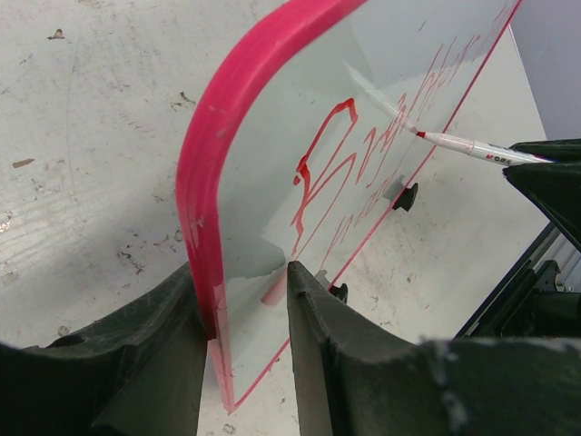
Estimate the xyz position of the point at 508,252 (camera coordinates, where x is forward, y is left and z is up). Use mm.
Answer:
(561, -299, -47)

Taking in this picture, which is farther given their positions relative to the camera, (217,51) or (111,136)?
(217,51)

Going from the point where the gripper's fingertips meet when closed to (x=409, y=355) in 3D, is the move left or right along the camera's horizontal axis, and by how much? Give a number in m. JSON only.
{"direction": "right", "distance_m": 0.027}

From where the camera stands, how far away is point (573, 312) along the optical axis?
0.513 metres

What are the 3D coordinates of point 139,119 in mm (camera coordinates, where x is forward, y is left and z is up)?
(280, 111, 72)

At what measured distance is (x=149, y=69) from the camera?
0.946 ft

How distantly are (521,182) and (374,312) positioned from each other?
0.664ft

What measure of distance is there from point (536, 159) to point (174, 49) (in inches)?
10.27

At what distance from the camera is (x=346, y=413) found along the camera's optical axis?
5.6 centimetres

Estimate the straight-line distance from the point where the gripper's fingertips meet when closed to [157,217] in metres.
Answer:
0.155

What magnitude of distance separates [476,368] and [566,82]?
0.844m

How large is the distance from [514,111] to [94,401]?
695mm

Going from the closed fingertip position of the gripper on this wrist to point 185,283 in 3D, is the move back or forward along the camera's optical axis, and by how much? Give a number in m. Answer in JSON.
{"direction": "back", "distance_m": 0.038}

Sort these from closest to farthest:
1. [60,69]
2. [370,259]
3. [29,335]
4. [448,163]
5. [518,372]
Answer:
[518,372] < [29,335] < [60,69] < [370,259] < [448,163]

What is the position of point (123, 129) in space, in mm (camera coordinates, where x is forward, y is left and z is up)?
(272, 119, 63)

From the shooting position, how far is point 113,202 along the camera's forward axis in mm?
263

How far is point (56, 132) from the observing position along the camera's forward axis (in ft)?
0.809

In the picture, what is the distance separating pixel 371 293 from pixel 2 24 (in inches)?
14.48

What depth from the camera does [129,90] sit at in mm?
277

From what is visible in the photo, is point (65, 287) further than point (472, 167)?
No

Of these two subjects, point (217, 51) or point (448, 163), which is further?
point (448, 163)

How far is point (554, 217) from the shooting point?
24.5cm

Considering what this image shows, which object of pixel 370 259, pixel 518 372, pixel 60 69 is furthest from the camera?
pixel 370 259

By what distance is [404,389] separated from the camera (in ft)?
0.116

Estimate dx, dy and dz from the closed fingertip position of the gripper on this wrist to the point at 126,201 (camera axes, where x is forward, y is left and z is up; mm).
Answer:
(120, 99, 31)

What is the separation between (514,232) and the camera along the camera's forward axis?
1.887 feet

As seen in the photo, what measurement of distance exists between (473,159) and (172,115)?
0.408 m
